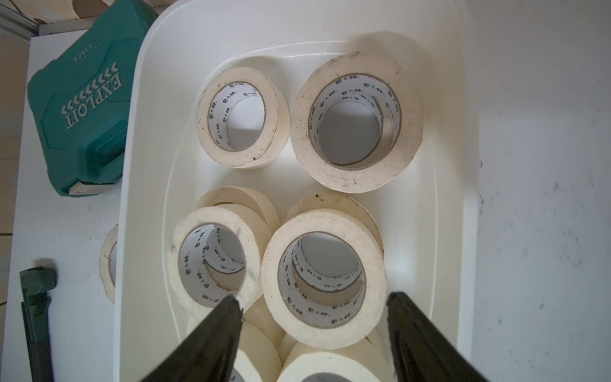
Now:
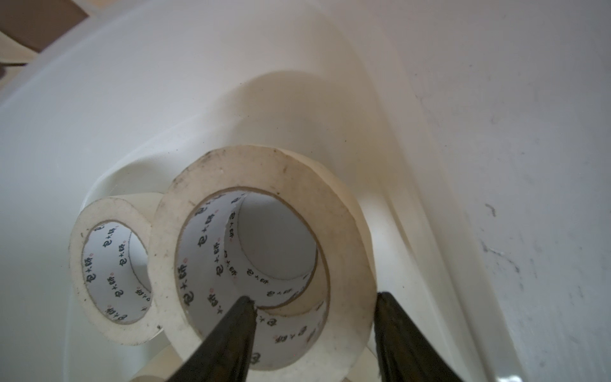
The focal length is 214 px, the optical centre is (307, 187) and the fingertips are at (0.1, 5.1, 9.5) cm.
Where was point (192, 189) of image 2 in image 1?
[340, 68]
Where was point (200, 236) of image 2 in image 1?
[323, 100]
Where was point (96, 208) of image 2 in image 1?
[237, 72]
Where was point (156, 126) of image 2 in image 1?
[291, 39]
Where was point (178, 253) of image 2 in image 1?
[316, 99]
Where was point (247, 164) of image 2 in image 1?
[377, 64]
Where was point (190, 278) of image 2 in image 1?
[313, 118]
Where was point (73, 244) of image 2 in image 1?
[208, 89]
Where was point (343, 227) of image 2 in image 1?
[417, 109]
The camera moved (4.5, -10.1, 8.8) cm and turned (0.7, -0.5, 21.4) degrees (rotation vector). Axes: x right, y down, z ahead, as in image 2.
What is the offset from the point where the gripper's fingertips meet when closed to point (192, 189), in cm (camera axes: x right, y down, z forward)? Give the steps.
In image 1: (340, 68)
Lens distortion: small, but non-square pixels can throw off triangulation
Estimated depth ≈ 9.9 cm
Right of the camera = (x − centre x) × depth / focal length = (192 − 307) × 9.9 / 214 = -5.3 cm
Down from the camera = (y − centre y) × depth / focal length = (189 − 187) × 9.9 / 214 = 0.1 cm
From the fingertips = (right, down, depth) − fingertips = (-5.3, 0.1, 9.9) − (0.1, 5.1, 9.5) = (-5.4, -5.0, 0.4) cm
Would the fingertips close on that exact spot? no
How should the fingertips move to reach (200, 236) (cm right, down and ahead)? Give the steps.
In image 1: (323, 100)
Lens distortion: small, but non-square pixels can throw off triangulation
Estimated depth ≈ 11.9 cm
Right of the camera = (x − centre x) × depth / focal length = (200 − 307) × 11.9 / 214 = -6.0 cm
Down from the camera = (y − centre y) × depth / focal length = (236 − 187) × 11.9 / 214 = 2.7 cm
From the fingertips = (right, down, depth) − fingertips = (-6.0, 2.7, 11.9) − (0.1, 5.1, 9.5) = (-6.1, -2.4, 2.4) cm
Would the fingertips close on that exact spot? no
